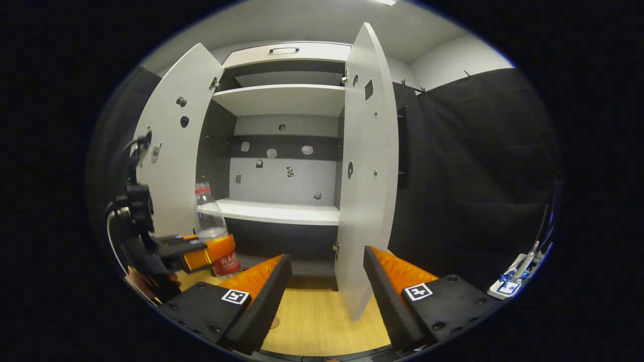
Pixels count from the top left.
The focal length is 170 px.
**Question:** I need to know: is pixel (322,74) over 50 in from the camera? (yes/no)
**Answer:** no

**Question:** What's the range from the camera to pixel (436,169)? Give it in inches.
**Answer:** Depth: 34.6 in.

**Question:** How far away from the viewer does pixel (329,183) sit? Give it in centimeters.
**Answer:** Estimated at 75.6 cm.

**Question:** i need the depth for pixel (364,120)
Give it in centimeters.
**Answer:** Around 29.0 cm.

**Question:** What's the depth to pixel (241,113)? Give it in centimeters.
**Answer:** About 61.1 cm.

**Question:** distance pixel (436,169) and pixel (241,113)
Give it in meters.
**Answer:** Straight line: 1.207 m.

